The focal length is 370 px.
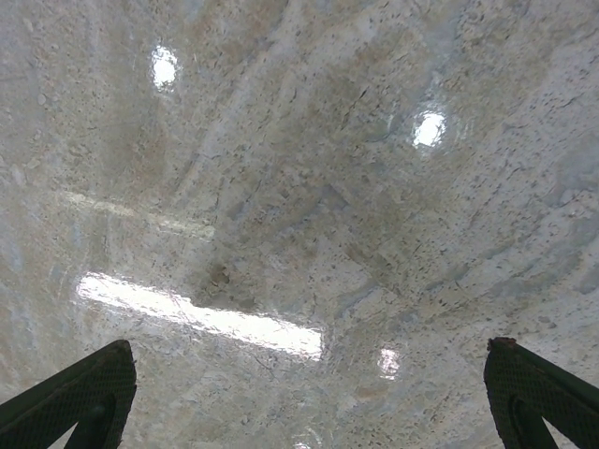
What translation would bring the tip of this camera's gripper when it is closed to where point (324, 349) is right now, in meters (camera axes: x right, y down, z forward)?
(0.005, 0.004, 0.020)

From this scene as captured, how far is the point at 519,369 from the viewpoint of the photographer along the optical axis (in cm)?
8.0

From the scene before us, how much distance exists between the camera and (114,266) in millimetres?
116

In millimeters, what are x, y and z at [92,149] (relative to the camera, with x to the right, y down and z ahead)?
(-62, -22, 107)

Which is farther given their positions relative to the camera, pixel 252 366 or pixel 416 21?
pixel 252 366

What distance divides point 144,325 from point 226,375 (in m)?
0.031

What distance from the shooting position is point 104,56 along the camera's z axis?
0.100 meters

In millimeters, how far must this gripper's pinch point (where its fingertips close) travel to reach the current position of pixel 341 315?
20

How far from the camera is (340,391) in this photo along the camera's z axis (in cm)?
11.8

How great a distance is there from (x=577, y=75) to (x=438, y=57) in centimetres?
3.4

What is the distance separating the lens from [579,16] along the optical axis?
86mm

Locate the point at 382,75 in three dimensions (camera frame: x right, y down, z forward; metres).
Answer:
(0.020, -0.038, 0.094)

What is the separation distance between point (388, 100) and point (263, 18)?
1.51 inches

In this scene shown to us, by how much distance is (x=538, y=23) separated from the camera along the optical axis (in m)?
0.087

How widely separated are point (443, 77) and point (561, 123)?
0.032m

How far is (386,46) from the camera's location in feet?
0.301

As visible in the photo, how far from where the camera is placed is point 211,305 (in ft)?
0.378

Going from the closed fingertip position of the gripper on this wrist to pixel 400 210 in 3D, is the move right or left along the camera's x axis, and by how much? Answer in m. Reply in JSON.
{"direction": "right", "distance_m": 0.025}

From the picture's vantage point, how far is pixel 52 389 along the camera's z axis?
6.7 centimetres

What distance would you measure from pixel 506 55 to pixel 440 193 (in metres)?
0.037

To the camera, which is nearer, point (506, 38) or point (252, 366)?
point (506, 38)

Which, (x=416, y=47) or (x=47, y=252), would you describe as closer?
(x=416, y=47)

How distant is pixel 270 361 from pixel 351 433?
0.037 m

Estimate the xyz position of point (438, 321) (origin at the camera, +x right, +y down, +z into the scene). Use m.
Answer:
(0.040, 0.028, 0.108)

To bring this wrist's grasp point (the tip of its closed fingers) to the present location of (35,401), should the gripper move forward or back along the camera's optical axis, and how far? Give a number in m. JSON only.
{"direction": "back", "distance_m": 0.031}
